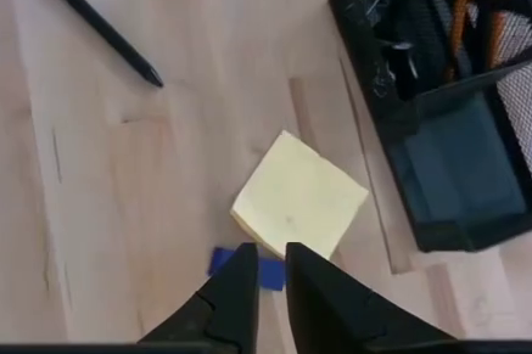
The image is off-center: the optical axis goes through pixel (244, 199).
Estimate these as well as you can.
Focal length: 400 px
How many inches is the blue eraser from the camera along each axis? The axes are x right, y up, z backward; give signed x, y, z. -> (0.8, -1.8, -10.4)
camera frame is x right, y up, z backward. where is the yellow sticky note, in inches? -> (1.6, -0.2, -10.9)
